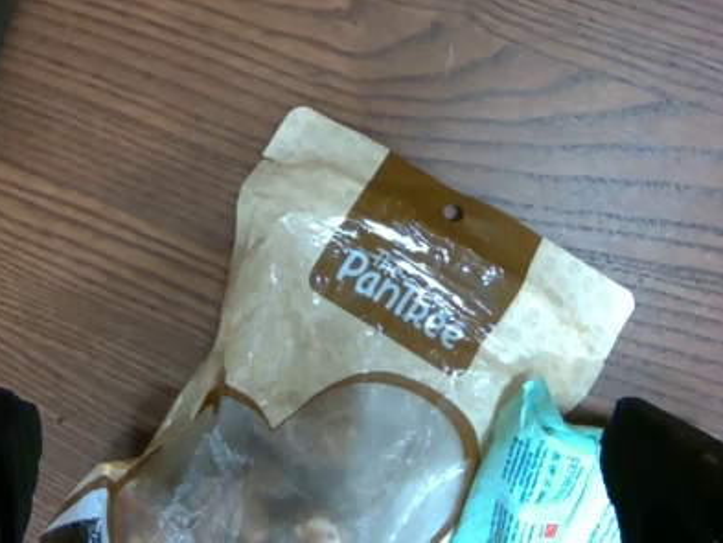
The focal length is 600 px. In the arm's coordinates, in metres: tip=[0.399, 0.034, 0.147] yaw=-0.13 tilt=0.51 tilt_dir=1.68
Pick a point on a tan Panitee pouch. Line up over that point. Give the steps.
Tan Panitee pouch: pixel (405, 304)
Where the gripper would land: (356, 318)
Offset right in the image ≈ 0.017 m
Offset up in the image ≈ 0.005 m
Image right, in the arm's axes = (cos(yaw), sin(yaw)) = (cos(-0.13), sin(-0.13)) = (0.992, -0.130)
Image up, in the arm's axes = (-sin(yaw), cos(yaw)) = (0.130, 0.992)
Move = offset right × image right + offset up × image up = 0.017 × (0.992, -0.130) + 0.005 × (0.130, 0.992) = (0.018, 0.003) m
New position = tip + move = (0.399, 0.034) + (0.018, 0.003) = (0.417, 0.037) m
Length of the move = √(0.018² + 0.003²) = 0.018 m
Already lined up (within 0.02 m)? 0.018 < 0.02, so yes
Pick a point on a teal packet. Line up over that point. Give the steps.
Teal packet: pixel (539, 499)
Where the gripper would land: (356, 318)
Offset right in the image ≈ 0.064 m
Offset up in the image ≈ -0.059 m
Image right, in the arm's axes = (cos(yaw), sin(yaw)) = (cos(-0.13), sin(-0.13)) = (0.992, -0.130)
Image up, in the arm's axes = (-sin(yaw), cos(yaw)) = (0.130, 0.992)
Move = offset right × image right + offset up × image up = 0.064 × (0.992, -0.130) + (-0.059) × (0.130, 0.992) = (0.056, -0.067) m
New position = tip + move = (0.399, 0.034) + (0.056, -0.067) = (0.455, -0.033) m
Length of the move = √(0.056² + (-0.067)²) = 0.087 m
Already lined up (within 0.02 m)? 0.087 ≥ 0.02, so no
